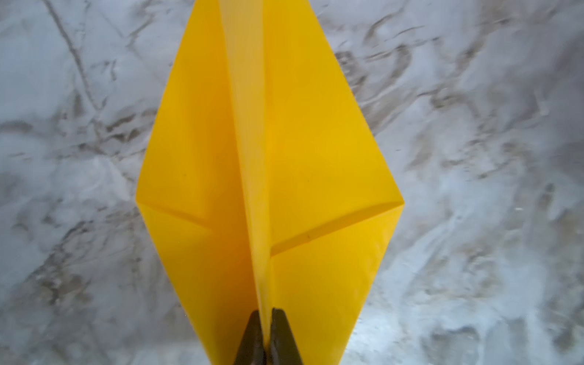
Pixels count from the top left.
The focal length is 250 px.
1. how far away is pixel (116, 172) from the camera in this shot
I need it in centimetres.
It's 12.3 centimetres away.
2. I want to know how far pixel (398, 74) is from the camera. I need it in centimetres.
15.4 centimetres or so.
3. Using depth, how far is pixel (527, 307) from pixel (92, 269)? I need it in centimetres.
Roughly 24.0 centimetres.
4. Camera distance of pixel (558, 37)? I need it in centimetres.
The camera is 17.3 centimetres from pixel (558, 37).
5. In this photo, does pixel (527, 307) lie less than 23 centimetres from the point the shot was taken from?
Yes
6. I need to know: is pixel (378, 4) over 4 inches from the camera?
Yes
